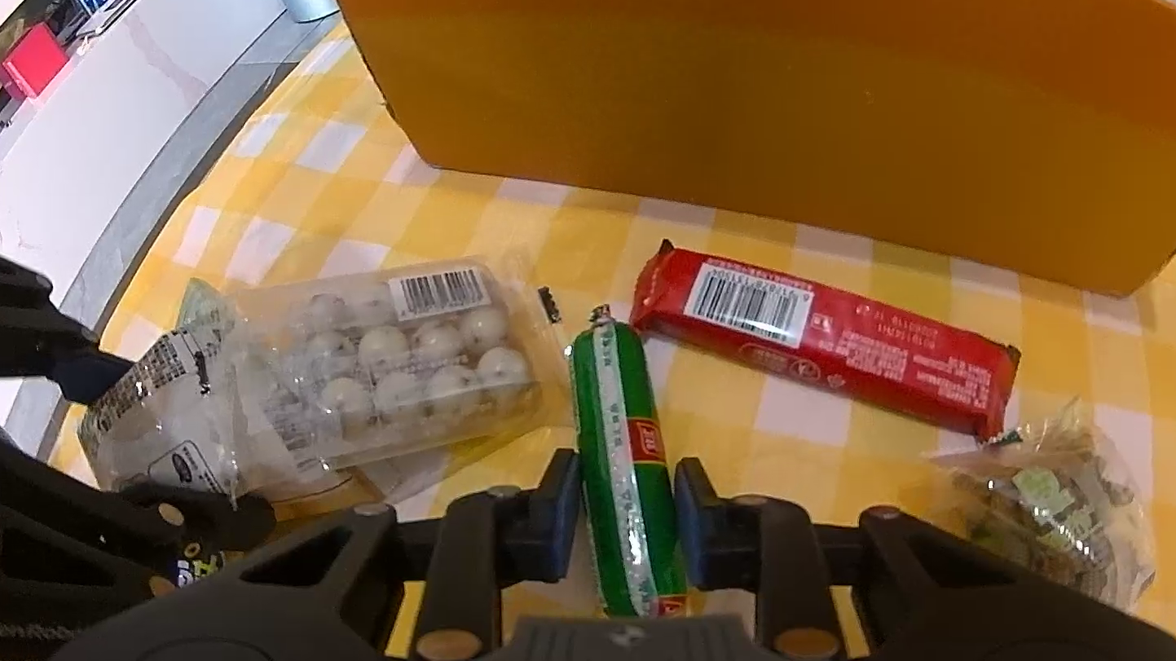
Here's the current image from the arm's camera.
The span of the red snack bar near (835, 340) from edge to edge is 1.1 in.
